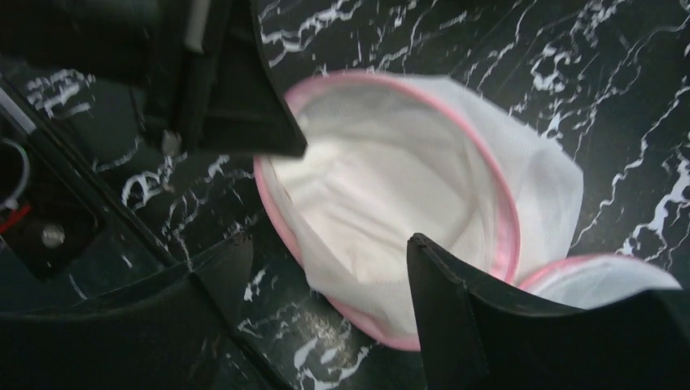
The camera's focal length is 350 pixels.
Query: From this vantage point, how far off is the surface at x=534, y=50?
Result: 298 millimeters or so.
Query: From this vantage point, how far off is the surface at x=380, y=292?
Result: 206 millimeters or so.
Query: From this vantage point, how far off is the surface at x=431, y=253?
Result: 113 millimeters or so.
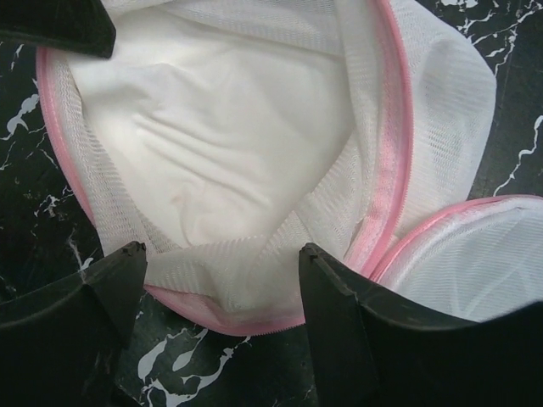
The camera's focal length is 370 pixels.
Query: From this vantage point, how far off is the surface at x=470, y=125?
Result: 173 millimeters or so.
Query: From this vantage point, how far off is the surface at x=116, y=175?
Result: 151 millimeters or so.
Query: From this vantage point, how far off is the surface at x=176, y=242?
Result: 173 millimeters or so.
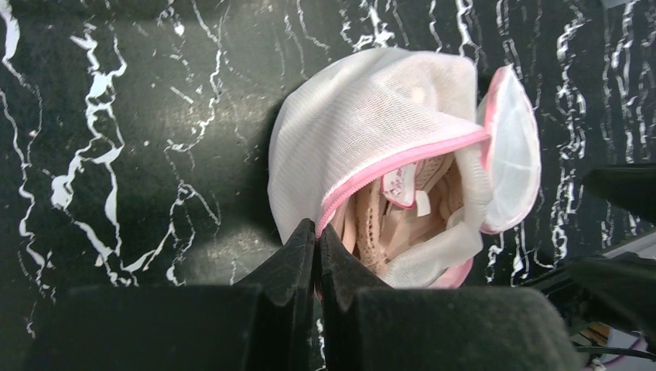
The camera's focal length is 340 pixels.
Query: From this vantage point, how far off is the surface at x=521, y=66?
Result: 359 millimeters or so.
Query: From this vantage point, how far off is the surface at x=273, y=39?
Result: 254 millimeters or so.
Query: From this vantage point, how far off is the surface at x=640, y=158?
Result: 461 millimeters or so.
